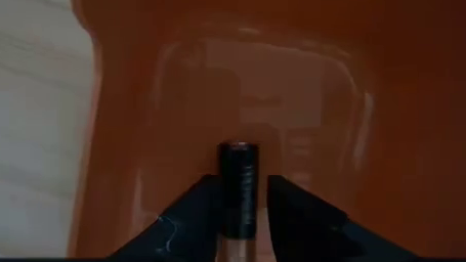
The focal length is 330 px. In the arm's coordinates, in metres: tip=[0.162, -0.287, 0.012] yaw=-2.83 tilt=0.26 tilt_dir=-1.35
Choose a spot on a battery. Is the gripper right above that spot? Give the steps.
Battery: at (238, 191)
Where the gripper would land: (240, 188)
Gap right in the image ≈ -0.001 m
Gap up in the image ≈ -0.001 m
Image right, in the arm's axes = (cos(yaw), sin(yaw)) = (cos(-2.83), sin(-2.83)) = (-0.952, -0.307)
Image up, in the arm's axes = (-sin(yaw), cos(yaw)) = (0.307, -0.952)
Move = gap right × image right + gap up × image up = -0.001 × (-0.952, -0.307) + (-0.001) × (0.307, -0.952) = (0.001, 0.001) m
Goal = tip + move = (0.162, -0.287) + (0.001, 0.001) = (0.163, -0.286) m
Length of the move = √(0.001² + 0.001²) = 0.001 m
Lined up (within 0.02 m)? 0.001 < 0.02, so yes
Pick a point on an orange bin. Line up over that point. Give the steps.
Orange bin: at (452, 99)
Where the gripper would land: (240, 188)
Gap right in the image ≈ 0.058 m
Gap up in the image ≈ 0.029 m
Image right, in the arm's axes = (cos(yaw), sin(yaw)) = (cos(-2.83), sin(-2.83)) = (-0.952, -0.307)
Image up, in the arm's axes = (-sin(yaw), cos(yaw)) = (0.307, -0.952)
Move = gap right × image right + gap up × image up = 0.058 × (-0.952, -0.307) + 0.029 × (0.307, -0.952) = (-0.046, -0.045) m
Goal = tip + move = (0.162, -0.287) + (-0.046, -0.045) = (0.116, -0.332) m
Length of the move = √((-0.046)² + (-0.045)²) = 0.064 m
Already lined up (within 0.02 m)? 0.064 ≥ 0.02, so no
